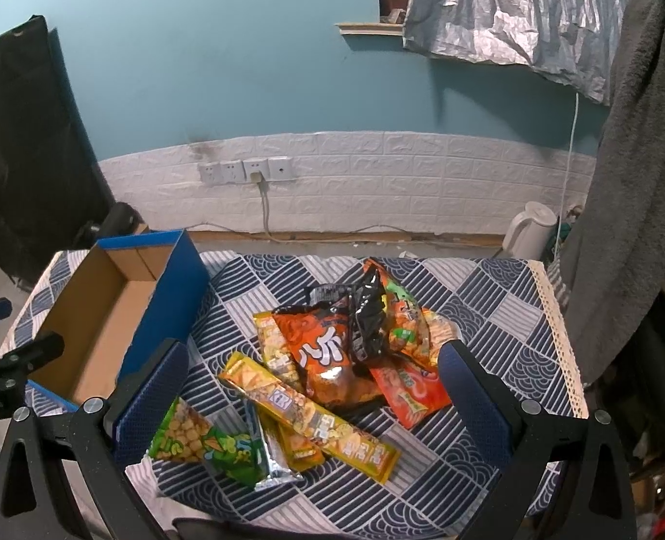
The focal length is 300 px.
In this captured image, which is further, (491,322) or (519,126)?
(519,126)

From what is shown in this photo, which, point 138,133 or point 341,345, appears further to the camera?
point 138,133

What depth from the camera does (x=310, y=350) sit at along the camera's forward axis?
1.107 ft

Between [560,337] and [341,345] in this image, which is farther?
[560,337]

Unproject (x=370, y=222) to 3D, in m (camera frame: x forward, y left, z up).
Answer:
(1.052, -0.135, 0.169)

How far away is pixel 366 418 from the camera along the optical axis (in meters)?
0.348

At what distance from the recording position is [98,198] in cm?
95.2

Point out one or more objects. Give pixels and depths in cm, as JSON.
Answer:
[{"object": "silver-edged wrapper", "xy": [273, 454], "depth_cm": 26.0}]

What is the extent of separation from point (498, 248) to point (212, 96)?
3.709 feet

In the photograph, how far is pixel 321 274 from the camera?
0.488 meters

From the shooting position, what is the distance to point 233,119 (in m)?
0.798

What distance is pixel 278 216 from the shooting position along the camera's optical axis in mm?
1068

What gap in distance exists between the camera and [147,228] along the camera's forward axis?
44.27 inches

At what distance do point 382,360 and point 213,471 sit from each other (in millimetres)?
250

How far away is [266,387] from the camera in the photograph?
0.311m

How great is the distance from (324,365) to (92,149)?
125.3 cm

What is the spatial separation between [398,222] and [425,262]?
57.6 centimetres

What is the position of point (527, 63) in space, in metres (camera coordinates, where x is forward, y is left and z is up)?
(0.460, -0.468, 0.470)
